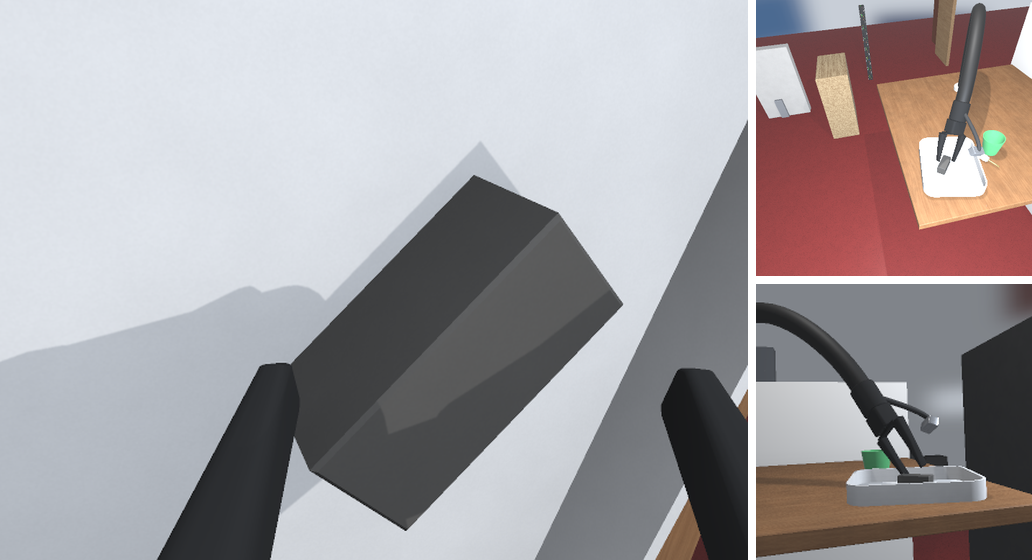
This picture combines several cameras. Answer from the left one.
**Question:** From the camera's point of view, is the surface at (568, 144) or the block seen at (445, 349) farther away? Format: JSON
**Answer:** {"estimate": "surface at (568, 144)"}

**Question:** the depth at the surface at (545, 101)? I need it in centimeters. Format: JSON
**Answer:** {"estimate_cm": 14.8}

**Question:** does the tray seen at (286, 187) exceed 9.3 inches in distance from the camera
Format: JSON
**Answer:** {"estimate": false}

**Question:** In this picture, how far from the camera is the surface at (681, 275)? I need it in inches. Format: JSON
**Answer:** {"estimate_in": 7.2}

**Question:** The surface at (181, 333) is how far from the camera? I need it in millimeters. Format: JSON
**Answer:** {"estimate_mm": 136}

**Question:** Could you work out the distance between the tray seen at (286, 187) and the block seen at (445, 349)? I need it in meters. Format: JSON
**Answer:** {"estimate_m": 0.048}

